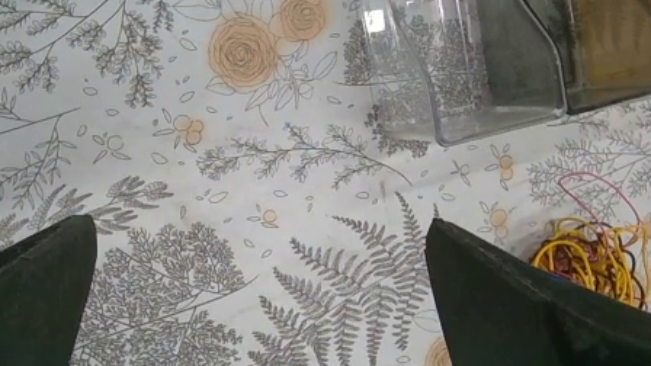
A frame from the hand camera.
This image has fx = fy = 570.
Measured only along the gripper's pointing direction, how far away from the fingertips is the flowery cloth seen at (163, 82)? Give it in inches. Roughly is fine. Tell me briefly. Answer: 6 inches forward.
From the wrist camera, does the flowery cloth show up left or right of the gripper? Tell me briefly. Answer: From what I can see, left.
